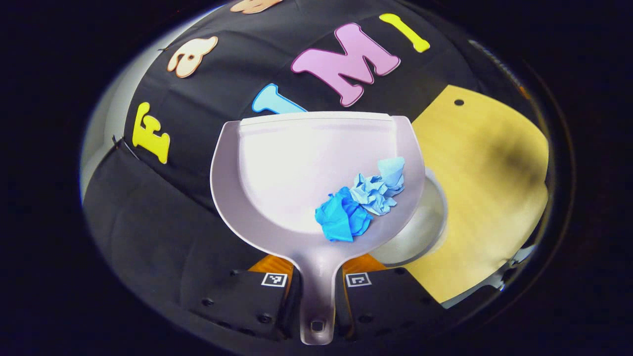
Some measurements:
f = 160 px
the spot at pixel (276,283) or the spot at pixel (419,136) farther away = spot at pixel (419,136)
proximity winner the spot at pixel (362,283) vs the spot at pixel (441,166) = spot at pixel (362,283)
the spot at pixel (276,281) distance to camera (centimetres) = 6.7
measured depth of the spot at pixel (284,281) (centimetres) = 6.8
